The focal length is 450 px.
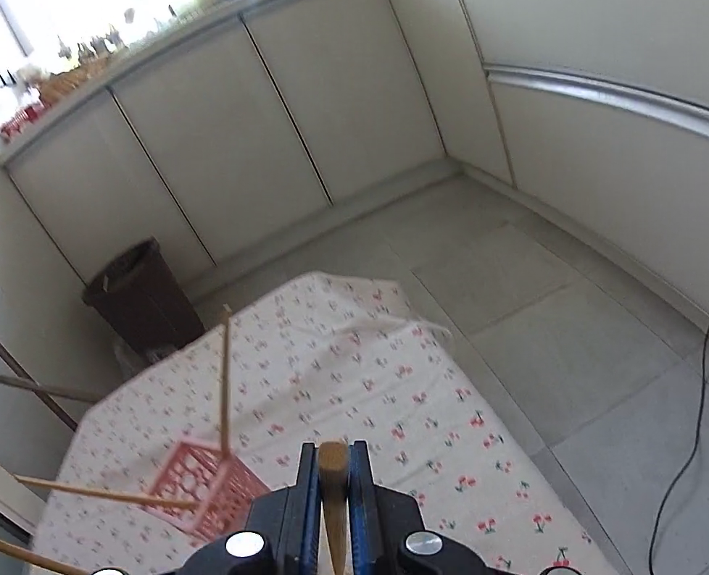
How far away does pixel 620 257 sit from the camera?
31.49 inches

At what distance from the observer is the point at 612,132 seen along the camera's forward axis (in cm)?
60.9

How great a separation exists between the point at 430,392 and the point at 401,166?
41.56 inches

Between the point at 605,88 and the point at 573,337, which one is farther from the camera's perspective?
the point at 573,337

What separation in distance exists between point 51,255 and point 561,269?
4.401 ft

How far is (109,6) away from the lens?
1.314 metres

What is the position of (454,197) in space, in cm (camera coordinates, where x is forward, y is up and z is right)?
(132.2, 27.9, 30.2)

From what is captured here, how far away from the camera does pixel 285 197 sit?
1306 millimetres

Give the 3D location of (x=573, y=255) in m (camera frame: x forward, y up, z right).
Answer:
(0.916, 0.085, 0.489)

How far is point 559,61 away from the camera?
0.640 m

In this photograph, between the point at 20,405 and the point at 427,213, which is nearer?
the point at 20,405

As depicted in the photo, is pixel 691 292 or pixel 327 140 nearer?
pixel 691 292

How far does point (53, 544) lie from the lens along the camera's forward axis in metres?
0.421

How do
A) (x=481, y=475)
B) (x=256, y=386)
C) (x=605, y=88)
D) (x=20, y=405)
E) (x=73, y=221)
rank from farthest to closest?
1. (x=73, y=221)
2. (x=20, y=405)
3. (x=605, y=88)
4. (x=256, y=386)
5. (x=481, y=475)

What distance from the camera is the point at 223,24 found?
3.342 ft

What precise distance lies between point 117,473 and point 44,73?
1.645 meters

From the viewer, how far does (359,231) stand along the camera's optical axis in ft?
4.464

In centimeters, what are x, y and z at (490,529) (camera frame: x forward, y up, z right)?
(29.2, -18.0, 10.6)

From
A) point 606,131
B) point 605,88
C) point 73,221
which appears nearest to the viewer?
point 605,88

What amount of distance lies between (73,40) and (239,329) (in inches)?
62.34

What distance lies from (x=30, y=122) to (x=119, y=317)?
690mm

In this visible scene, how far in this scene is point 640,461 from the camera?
1.654 feet
